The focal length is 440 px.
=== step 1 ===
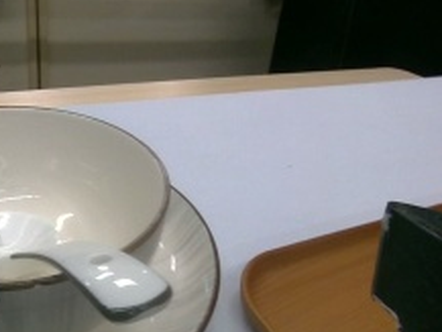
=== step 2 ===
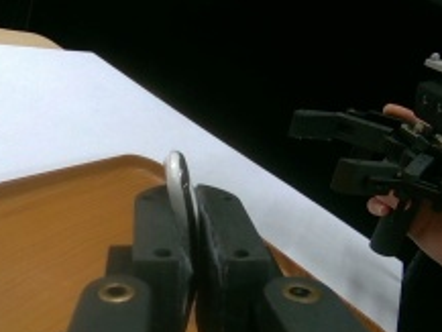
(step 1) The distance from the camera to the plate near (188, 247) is 8 inches.
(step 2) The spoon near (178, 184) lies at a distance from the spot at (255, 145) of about 46 inches.
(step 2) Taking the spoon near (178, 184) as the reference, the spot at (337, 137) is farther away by 12 inches.
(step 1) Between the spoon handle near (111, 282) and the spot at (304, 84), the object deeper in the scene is the spot at (304, 84).
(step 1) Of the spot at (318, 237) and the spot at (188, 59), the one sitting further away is the spot at (188, 59).
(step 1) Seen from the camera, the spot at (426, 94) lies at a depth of 23 inches.
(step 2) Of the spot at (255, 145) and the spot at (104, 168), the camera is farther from the spot at (255, 145).
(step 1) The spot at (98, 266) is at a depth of 4 inches.
